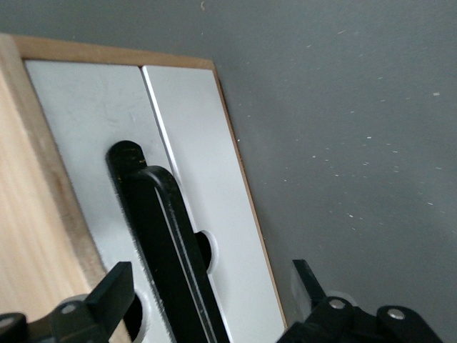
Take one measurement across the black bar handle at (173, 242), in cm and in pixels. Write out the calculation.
True size ~ 3.7 cm
Edges: (141, 254), (195, 234)
Apparent size = sqrt((195 - 141)**2 + (254 - 234)**2) = 58 px
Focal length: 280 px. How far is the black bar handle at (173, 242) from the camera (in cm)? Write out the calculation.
Depth = focal length * true size / apparent size = 280 * 3.7 / 58 = 17.9 cm
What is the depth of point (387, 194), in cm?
25.6
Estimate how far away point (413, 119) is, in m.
0.231
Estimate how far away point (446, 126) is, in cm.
22.2
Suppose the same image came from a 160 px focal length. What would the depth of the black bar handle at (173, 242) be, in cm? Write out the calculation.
Depth = focal length * true size / apparent size = 160 * 3.7 / 58 = 10.2 cm
